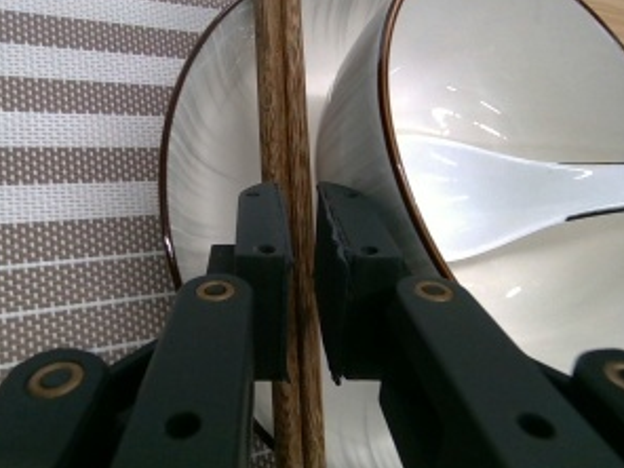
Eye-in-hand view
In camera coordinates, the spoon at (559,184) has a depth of 5.8 inches.
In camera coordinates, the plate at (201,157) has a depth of 5.2 inches.
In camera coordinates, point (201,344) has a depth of 2.4 inches.
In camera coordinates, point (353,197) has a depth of 3.8 inches.
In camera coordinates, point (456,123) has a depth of 6.1 inches.
